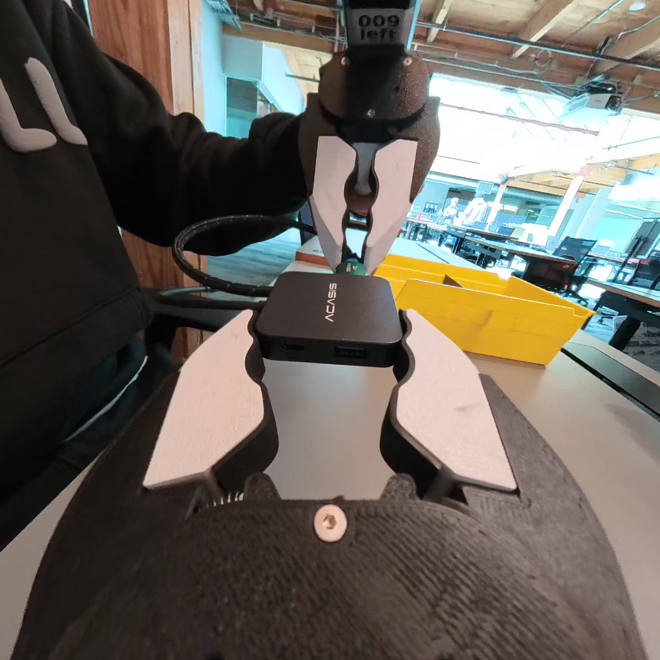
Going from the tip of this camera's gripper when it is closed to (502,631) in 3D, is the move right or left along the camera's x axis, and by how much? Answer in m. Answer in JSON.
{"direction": "right", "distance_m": 0.024}

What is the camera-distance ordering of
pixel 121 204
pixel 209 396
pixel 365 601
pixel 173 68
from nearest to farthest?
pixel 365 601
pixel 209 396
pixel 121 204
pixel 173 68

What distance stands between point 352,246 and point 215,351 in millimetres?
840

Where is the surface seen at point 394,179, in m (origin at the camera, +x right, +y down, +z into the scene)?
(0.041, -0.096, 0.178)

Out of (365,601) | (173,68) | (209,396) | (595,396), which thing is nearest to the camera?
(365,601)

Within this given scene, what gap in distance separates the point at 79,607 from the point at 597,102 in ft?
19.862

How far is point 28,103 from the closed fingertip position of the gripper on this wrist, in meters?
0.271

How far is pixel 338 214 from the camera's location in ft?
0.587

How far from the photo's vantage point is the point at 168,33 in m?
0.609

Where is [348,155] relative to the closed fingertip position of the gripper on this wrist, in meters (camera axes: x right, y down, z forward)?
(0.012, -0.107, 0.037)

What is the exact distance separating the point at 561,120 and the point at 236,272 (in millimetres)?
5499

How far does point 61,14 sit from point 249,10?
18.578 feet

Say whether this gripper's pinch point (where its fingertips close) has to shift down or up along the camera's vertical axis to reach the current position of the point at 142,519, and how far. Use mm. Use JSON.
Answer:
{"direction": "down", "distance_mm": 45}

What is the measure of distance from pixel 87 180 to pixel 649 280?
4.682 meters

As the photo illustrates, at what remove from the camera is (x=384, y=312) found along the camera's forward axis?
122 millimetres

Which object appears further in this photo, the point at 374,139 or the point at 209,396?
the point at 374,139

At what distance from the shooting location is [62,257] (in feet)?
0.742

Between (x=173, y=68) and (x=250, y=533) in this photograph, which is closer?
(x=250, y=533)

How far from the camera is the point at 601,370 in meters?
0.475

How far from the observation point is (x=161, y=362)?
0.364 metres

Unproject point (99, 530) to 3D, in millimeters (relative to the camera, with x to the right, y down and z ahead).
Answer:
(-43, 38, 52)

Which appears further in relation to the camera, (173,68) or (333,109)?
(173,68)

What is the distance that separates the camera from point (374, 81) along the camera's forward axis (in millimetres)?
181

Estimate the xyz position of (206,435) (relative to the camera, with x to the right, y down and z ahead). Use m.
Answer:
(-0.031, 0.026, 0.069)

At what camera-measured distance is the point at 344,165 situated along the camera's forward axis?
0.182 m

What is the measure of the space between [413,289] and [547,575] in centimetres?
36.9

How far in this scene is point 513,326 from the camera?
41.7 cm
